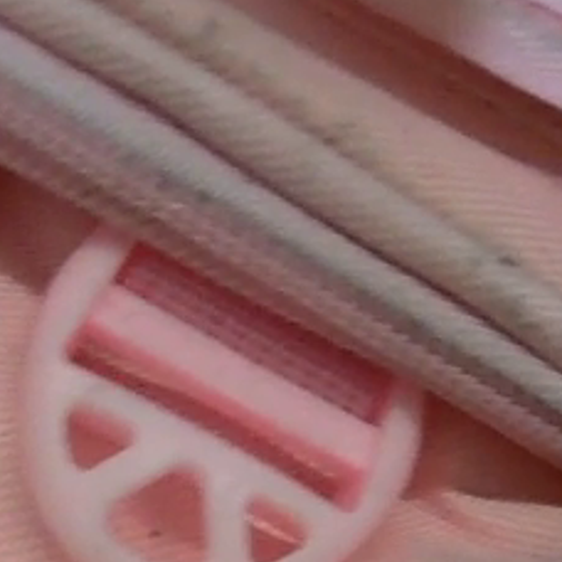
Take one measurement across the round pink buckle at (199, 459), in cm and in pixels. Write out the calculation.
Actual size ≈ 3.0 cm
Endpoints: (22, 367), (361, 544)
Size in pixels = √((361 − 22)² + (544 − 367)²) = 382 px
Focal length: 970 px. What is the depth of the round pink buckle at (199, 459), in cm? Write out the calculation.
Distance from the camera = focal length × actual size ÷ size in pixels = 970 × 3.0 ÷ 382 = 7.6 cm
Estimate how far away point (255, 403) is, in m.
0.078
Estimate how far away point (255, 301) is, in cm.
7.9
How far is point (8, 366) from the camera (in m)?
0.077
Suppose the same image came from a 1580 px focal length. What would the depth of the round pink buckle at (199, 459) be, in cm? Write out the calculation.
Distance from the camera = focal length × actual size ÷ size in pixels = 1580 × 3.0 ÷ 382 = 12.4 cm
